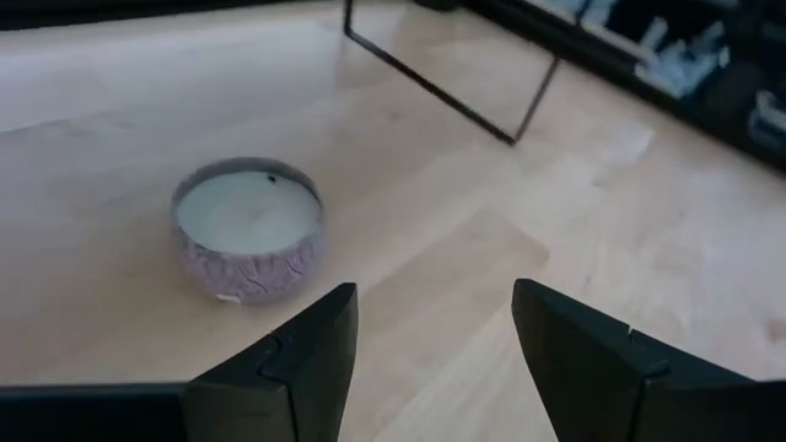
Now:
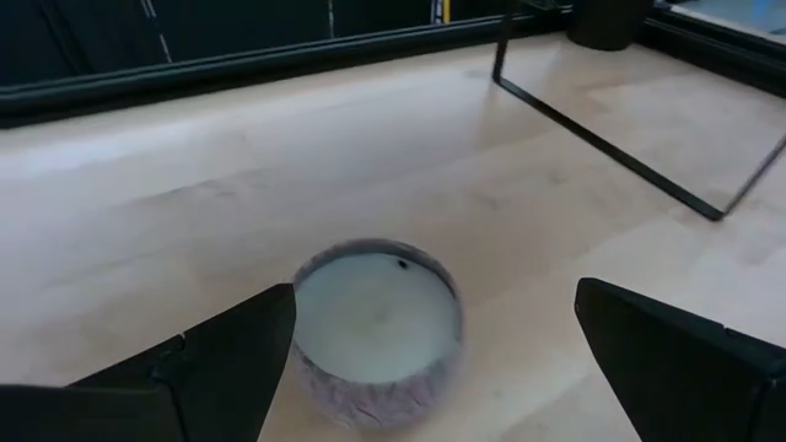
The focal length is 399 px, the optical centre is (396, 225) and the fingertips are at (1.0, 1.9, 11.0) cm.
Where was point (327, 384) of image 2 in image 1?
[218, 261]
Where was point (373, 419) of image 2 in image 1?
[260, 287]
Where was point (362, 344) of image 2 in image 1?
[244, 233]
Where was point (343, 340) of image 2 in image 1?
[226, 232]
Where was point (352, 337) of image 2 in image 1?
[234, 229]
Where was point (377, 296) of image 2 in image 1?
[252, 201]
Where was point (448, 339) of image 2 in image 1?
[313, 223]
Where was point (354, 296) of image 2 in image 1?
[232, 202]
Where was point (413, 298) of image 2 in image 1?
[282, 201]
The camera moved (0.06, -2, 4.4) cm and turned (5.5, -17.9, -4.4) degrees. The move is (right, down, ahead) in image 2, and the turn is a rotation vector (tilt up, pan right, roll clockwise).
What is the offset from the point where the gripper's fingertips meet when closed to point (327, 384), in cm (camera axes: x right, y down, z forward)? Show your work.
In image 1: (218, 261)
Lens distortion: small
With the camera's turn undone = (218, 261) rotated by (-5.5, 17.9, 4.4) degrees = (348, 287)
Parallax in y = 287 - 384 = -97 px
Pixels from centre = 287 - 225 = 62 px
Depth = (focal length * move down - pixels from centre * move ahead) / parallax = (399 * (-2) - 62 * 4.4) / (-97) = (-798 - 272.8) / (-97) = -1070.8 / (-97) = 11.0 cm
Right of the camera = (x - centre x) * depth / focal length = (327 - 396) * 11.0 / 399 = -1.9 cm
Down from the camera = (y - centre y) * depth / focal length = (384 - 225) * 11.0 / 399 = 4.4 cm
From the fingertips = (right, down, depth) - fingertips = (-1.9, 4.4, 11.0) - (1.0, 1.9, 11.0) = (-2.9, 2.5, 0.0) cm
Between the fingers? no
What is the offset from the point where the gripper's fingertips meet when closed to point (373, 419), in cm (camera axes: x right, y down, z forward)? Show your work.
In image 1: (260, 287)
Lens distortion: small
With the camera's turn undone = (260, 287) rotated by (-5.5, 17.9, 4.4) degrees = (383, 317)
Parallax in y = 317 - 419 = -102 px
Pixels from centre = 317 - 225 = 92 px
Depth = (focal length * move down - pixels from centre * move ahead) / parallax = (399 * (-2) - 92 * 4.4) / (-102) = (-798 - 404.8) / (-102) = -1202.8 / (-102) = 11.8 cm
Right of the camera = (x - centre x) * depth / focal length = (373 - 396) * 11.8 / 399 = -0.7 cm
Down from the camera = (y - centre y) * depth / focal length = (419 - 225) * 11.8 / 399 = 5.7 cm
From the fingertips = (right, down, depth) - fingertips = (-0.7, 5.7, 11.8) - (1.0, 1.9, 11.0) = (-1.7, 3.8, 0.8) cm
Between the fingers? no
